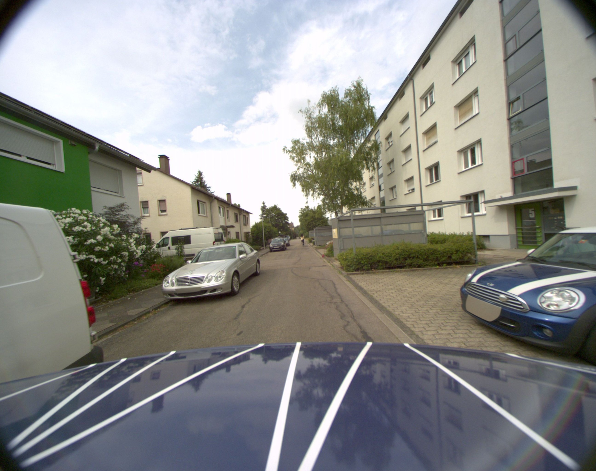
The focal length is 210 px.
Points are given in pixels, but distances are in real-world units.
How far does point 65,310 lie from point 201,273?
393 cm

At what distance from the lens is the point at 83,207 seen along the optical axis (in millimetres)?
8217

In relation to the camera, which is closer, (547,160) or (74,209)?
(74,209)

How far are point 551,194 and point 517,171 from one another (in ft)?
9.15

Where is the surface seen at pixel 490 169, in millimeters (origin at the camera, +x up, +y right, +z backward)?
(3565, 9967, -10894)

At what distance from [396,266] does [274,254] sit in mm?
14015

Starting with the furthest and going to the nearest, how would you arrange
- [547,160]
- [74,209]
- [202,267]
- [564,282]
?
[547,160]
[74,209]
[202,267]
[564,282]

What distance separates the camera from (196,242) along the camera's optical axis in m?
15.2

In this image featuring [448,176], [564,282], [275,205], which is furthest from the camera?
[275,205]

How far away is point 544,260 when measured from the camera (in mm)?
3255

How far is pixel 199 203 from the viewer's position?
19738 millimetres

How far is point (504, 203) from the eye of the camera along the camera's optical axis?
9.58m

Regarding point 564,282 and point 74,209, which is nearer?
point 564,282

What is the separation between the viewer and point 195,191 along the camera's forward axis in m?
18.8

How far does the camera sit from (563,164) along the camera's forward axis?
25.9 feet

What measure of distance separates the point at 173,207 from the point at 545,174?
24.0 m

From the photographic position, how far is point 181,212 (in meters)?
18.0

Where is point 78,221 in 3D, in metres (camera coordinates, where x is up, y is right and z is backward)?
(0.41, -5.70, -5.41)

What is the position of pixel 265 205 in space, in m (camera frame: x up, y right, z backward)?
(10.27, -10.87, -66.47)

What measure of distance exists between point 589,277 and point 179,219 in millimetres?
20797

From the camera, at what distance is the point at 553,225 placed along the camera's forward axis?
8.69m

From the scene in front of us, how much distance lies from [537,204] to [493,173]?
2.47m

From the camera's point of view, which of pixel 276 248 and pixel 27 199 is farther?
pixel 276 248
